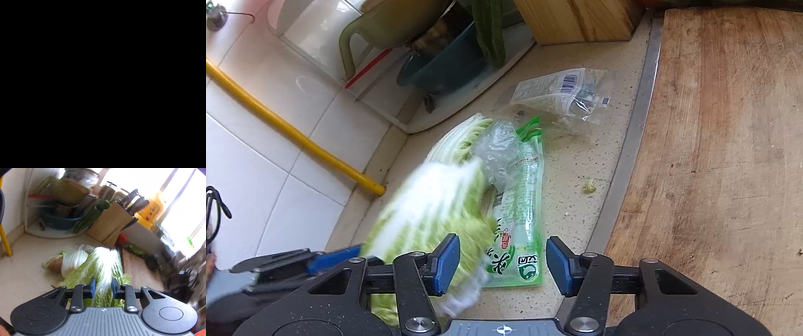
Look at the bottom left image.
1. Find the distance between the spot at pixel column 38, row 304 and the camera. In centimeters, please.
Roughly 5.6 centimeters
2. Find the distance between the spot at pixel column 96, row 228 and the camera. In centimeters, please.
Roughly 44.1 centimeters
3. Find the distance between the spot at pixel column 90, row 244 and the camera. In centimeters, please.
Roughly 43.2 centimeters
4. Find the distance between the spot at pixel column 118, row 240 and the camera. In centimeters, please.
Roughly 50.6 centimeters
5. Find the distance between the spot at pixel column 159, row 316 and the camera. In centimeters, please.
Roughly 4.7 centimeters
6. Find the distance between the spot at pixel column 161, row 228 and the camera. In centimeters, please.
Roughly 56.4 centimeters
